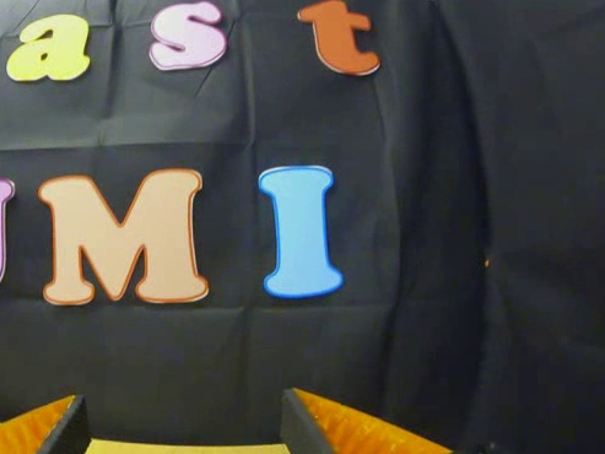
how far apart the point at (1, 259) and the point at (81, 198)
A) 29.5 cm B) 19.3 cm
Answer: B)
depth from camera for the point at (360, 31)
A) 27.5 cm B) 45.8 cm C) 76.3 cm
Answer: C)
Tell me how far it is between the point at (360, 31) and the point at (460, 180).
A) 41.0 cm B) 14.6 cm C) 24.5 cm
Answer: A)
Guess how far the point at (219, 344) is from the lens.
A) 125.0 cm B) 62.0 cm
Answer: B)
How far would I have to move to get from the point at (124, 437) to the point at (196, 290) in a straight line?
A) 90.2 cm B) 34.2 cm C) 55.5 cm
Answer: B)
